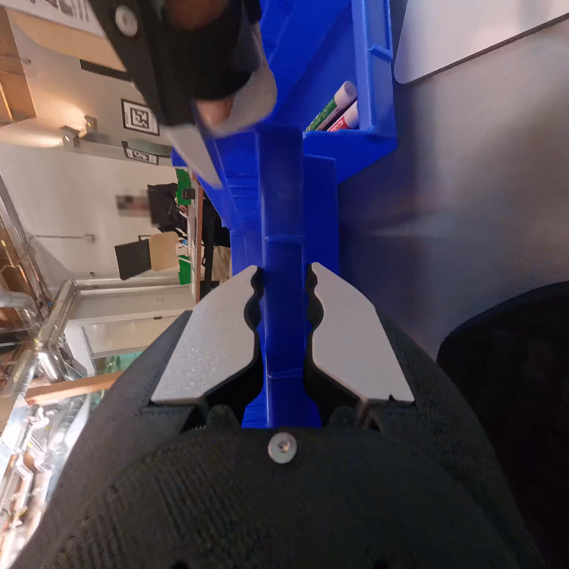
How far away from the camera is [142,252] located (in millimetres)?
1877

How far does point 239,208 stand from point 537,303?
0.273 metres

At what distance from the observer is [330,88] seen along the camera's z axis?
29.6 centimetres

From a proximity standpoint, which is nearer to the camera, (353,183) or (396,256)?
(396,256)

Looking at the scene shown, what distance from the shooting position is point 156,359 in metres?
0.073

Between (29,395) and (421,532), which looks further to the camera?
(29,395)

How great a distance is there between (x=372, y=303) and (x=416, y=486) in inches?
8.76

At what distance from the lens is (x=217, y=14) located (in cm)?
8.8

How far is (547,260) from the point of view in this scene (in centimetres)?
13.8

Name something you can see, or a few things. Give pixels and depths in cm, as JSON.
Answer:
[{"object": "whiteboard", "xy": [461, 36], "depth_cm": 16.7}]

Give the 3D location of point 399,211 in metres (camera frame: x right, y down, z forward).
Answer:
(0.106, -0.068, 0.221)

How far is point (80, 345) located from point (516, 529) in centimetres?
624.4

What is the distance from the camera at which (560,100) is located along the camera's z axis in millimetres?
130

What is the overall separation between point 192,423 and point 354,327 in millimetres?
58

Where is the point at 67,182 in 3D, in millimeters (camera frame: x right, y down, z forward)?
(-3328, -1570, 3660)

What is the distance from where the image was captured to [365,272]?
0.263 metres

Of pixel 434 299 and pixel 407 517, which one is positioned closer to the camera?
pixel 407 517

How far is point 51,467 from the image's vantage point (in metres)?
3.868
